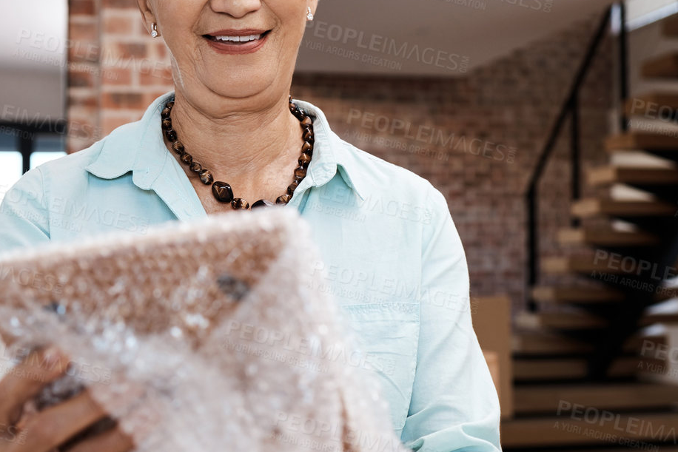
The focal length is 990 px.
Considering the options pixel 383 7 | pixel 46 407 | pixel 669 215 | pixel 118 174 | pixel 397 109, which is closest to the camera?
pixel 46 407

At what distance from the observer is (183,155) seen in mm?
1049

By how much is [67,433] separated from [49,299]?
0.26ft

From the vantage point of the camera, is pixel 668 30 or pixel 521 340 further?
pixel 521 340

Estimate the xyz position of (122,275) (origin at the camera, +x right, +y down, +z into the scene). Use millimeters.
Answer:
(-120, 27, 552)

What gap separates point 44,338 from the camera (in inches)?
22.3

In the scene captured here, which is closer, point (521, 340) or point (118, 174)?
point (118, 174)

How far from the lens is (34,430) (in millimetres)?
572

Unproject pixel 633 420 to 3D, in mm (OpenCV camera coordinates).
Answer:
(2322, 1535, 7818)

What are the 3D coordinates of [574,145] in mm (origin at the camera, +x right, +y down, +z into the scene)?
(1950, -670, 8181)

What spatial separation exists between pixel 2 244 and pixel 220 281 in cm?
42

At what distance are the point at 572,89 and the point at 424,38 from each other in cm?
152

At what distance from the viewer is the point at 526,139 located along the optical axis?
31.6 feet

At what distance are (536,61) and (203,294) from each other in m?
9.48

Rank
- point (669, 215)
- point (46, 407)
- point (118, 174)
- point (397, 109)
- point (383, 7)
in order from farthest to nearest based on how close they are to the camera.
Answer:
point (397, 109)
point (669, 215)
point (383, 7)
point (118, 174)
point (46, 407)

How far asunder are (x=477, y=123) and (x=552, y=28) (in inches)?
95.3

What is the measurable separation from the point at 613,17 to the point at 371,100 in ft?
9.22

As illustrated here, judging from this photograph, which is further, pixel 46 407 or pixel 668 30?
pixel 668 30

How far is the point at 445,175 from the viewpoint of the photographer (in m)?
9.39

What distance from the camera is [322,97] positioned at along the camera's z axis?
9.13 m

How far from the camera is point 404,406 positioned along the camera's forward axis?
0.98 meters

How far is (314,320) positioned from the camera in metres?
0.57

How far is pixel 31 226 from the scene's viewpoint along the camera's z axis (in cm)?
93
